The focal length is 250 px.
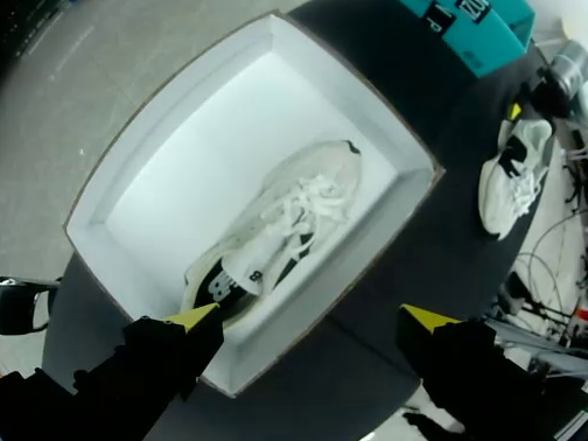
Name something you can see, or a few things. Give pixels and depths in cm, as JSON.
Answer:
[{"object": "boxed shoe", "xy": [277, 221], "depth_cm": 23.9}]

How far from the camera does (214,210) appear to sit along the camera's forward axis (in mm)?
321

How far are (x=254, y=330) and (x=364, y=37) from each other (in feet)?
1.686

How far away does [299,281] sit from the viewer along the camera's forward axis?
1.113 feet

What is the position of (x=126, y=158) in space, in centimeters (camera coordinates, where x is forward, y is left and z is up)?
(24.8, 21.0, 7.5)

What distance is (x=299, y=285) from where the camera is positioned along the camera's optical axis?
33.9cm

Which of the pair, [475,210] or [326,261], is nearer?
[326,261]

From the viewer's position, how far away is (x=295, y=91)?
32.6 cm

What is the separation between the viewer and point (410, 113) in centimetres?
34.8

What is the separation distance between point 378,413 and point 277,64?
0.676 m

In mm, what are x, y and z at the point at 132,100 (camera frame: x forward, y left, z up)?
(968, 854, 609)

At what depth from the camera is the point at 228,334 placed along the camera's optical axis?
0.329 meters

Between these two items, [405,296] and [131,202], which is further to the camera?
[405,296]

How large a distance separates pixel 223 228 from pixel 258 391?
0.282 metres

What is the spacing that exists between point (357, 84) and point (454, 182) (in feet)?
0.843

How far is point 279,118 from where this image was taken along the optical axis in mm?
325

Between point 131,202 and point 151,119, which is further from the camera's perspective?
point 131,202

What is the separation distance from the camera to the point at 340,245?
0.339 metres
